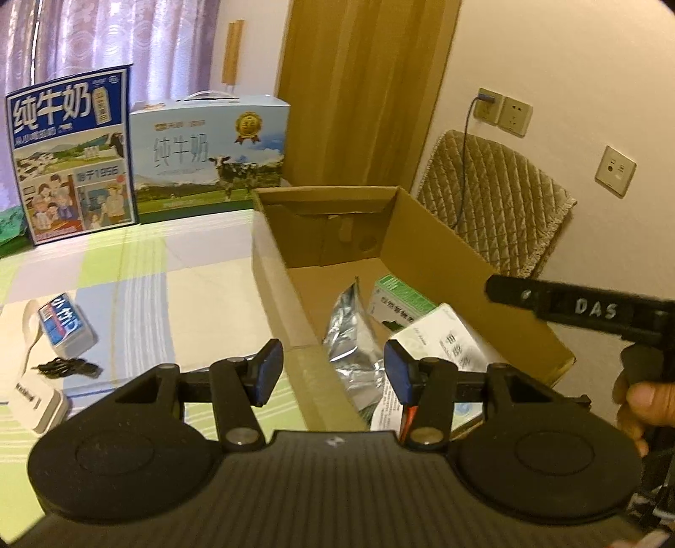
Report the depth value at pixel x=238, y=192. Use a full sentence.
The camera depth at pixel x=238, y=192 is 54.2 cm.

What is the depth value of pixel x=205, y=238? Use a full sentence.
The camera sees pixel x=205, y=238 at a depth of 48.1 cm.

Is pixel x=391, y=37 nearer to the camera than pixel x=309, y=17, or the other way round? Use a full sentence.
Of pixel x=309, y=17 and pixel x=391, y=37, the lower depth value goes to pixel x=309, y=17.

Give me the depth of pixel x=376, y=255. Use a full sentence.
The range from the camera to pixel x=376, y=255 is 51.4 cm.

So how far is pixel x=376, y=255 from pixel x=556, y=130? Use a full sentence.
The real-world distance between pixel x=376, y=255 and pixel x=556, y=130 is approximately 54.7 cm.

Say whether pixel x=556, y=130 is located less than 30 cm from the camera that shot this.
No.

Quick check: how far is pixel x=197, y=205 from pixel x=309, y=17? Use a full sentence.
distance from pixel x=197, y=205 to pixel x=309, y=17 is roughly 45.7 cm

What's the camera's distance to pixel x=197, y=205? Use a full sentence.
Pixel x=197, y=205 appears at a camera distance of 51.6 cm.

